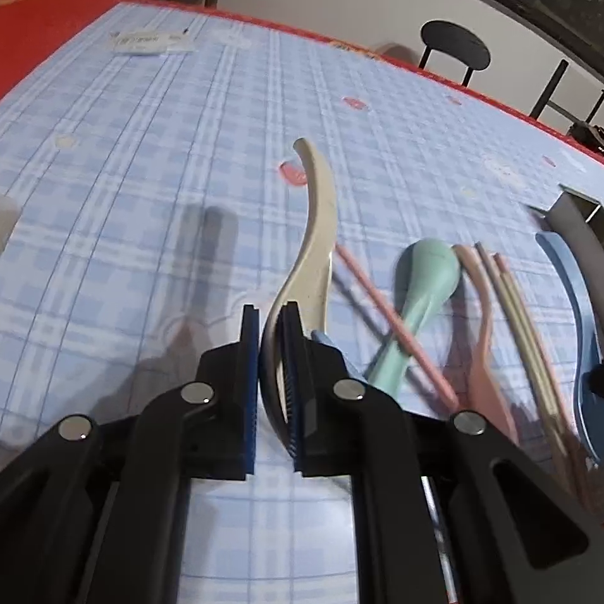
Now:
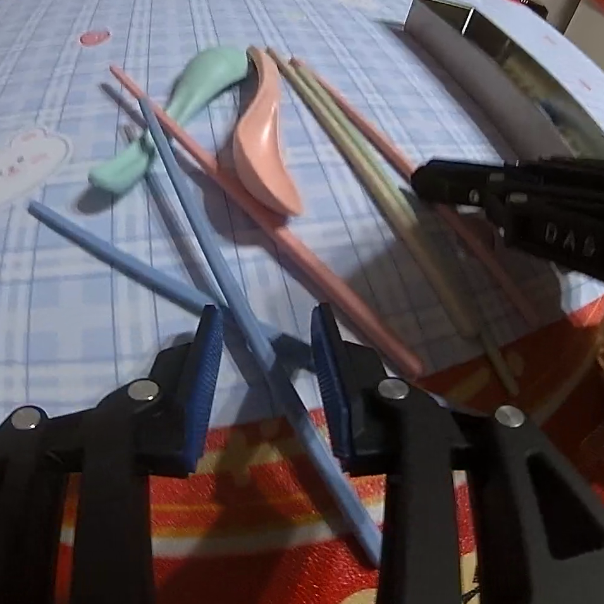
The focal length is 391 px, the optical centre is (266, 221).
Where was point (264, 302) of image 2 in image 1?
hidden
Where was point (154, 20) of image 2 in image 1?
[352, 167]
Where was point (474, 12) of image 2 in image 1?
[600, 209]
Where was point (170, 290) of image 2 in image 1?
hidden
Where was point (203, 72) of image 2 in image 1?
[434, 278]
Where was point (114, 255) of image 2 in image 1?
hidden
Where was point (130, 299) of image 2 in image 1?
hidden
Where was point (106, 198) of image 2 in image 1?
hidden
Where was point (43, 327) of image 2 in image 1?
[306, 546]
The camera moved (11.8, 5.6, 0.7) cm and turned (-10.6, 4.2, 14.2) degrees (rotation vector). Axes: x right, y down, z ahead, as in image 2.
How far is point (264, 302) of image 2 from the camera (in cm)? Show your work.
In image 1: hidden, so can't triangulate
Depth by eye ≈ 14.7 cm
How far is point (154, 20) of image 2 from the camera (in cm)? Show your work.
In image 1: (352, 167)
Lens distortion: too large to triangulate
Depth by eye ≈ 27.8 cm
